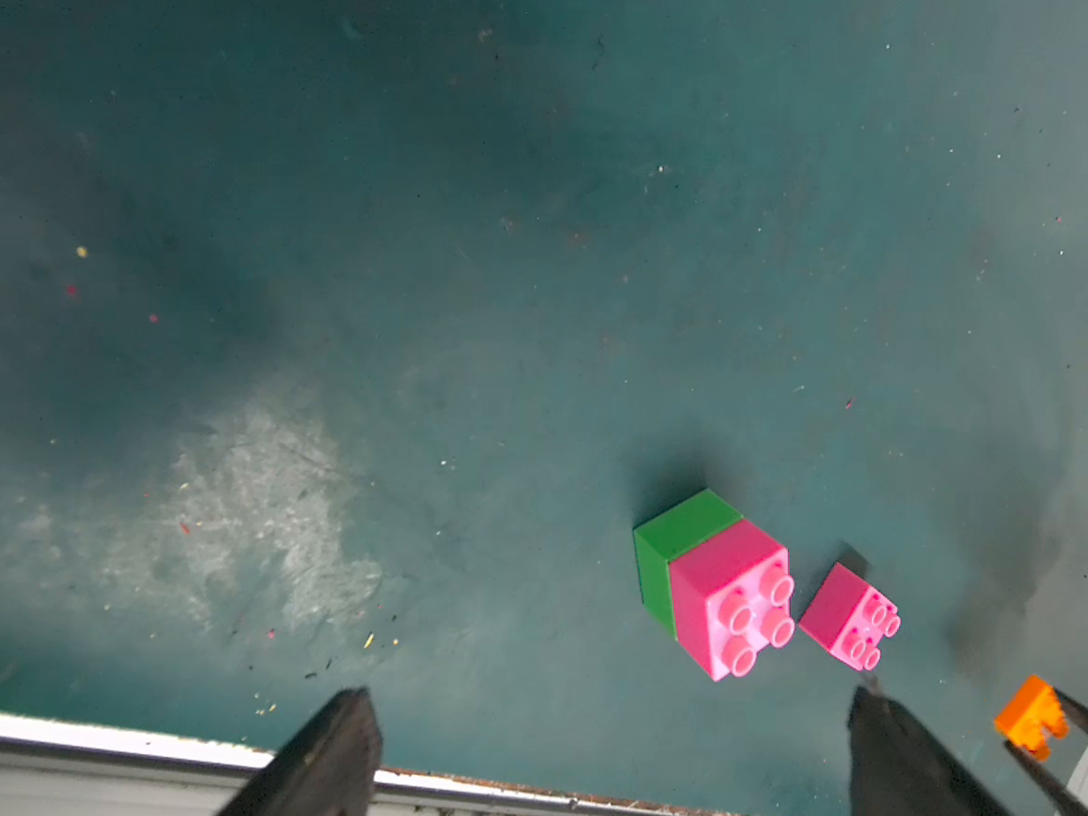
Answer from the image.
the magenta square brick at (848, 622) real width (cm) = 3.5
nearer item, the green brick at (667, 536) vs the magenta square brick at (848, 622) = green brick
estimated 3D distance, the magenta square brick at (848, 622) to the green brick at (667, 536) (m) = 0.119
